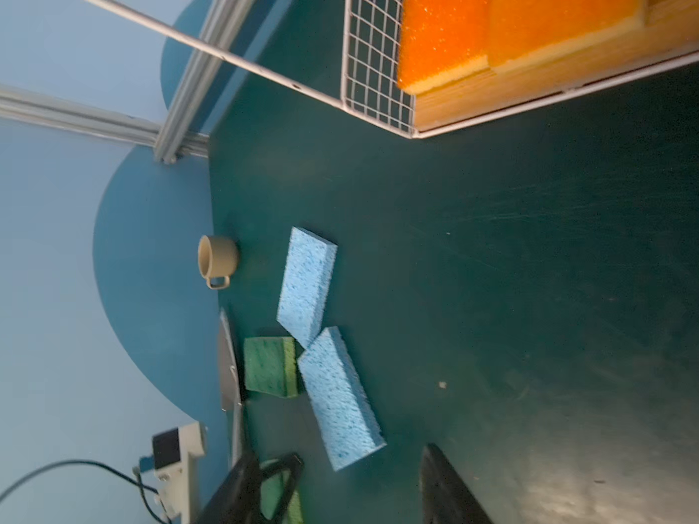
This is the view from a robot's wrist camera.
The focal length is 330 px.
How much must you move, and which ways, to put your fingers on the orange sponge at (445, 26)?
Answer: 7.3 cm to the right, 13.0 cm up and 20.8 cm forward to reach the orange sponge at (445, 26).
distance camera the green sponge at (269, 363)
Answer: It's 45.2 cm away.
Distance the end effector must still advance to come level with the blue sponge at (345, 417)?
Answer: Something like 18.1 cm.
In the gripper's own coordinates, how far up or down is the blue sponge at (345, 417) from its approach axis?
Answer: The TCP, moving up or down in the tool frame to center on the blue sponge at (345, 417), needs to go 17.6 cm down.
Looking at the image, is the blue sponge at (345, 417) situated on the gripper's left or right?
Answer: Right, no doubt.
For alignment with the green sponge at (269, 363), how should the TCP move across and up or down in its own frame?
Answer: To center the green sponge at (269, 363) on the tool axis, the gripper moves 8.7 cm to the left and 20.7 cm down.
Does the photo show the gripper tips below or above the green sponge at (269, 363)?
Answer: In the photo, the gripper tips are below the green sponge at (269, 363).
